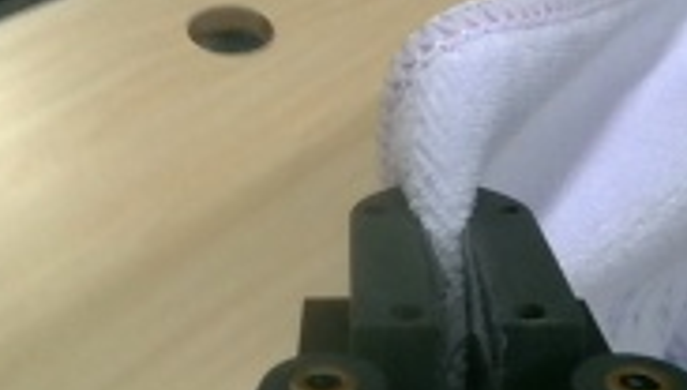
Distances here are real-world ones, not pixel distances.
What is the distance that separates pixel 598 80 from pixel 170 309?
22.2cm

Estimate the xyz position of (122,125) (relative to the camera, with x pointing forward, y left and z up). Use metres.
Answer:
(0.407, 0.110, 0.034)

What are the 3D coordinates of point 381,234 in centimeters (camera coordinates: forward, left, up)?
(9.9, -0.5, -0.5)

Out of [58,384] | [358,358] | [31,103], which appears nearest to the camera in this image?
[358,358]

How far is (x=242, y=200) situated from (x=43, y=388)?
0.122 m

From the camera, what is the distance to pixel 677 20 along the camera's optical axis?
0.582 ft

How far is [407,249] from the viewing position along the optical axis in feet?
0.308

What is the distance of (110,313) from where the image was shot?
1.081ft

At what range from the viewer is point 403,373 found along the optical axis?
3.09 inches

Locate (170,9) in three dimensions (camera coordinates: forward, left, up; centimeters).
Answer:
(48.2, 10.1, 10.9)

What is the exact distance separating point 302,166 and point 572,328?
12.87 inches

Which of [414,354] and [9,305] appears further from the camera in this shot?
[9,305]

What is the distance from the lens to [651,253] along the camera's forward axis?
0.492 ft

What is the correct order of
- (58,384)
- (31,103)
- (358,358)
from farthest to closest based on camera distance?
(31,103)
(58,384)
(358,358)

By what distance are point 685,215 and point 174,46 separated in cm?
35.0

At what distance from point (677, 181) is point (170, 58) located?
338 mm

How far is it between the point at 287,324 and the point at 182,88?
0.160m

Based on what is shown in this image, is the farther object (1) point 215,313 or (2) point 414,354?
(1) point 215,313

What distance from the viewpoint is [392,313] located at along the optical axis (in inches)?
3.21

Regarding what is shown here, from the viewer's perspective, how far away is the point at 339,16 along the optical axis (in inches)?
19.53

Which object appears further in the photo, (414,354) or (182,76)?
(182,76)

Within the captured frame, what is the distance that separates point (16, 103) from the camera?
410 millimetres

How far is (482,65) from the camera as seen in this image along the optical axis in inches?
4.89
